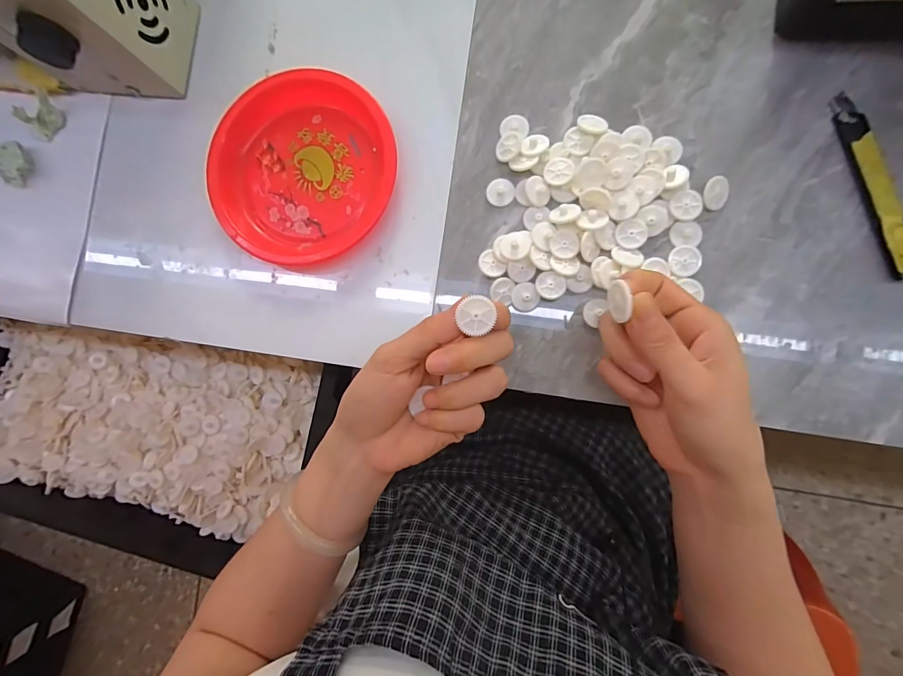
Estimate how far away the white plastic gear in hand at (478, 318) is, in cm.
20.9
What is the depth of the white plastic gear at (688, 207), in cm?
27.9
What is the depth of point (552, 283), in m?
0.284
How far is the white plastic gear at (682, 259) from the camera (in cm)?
27.9
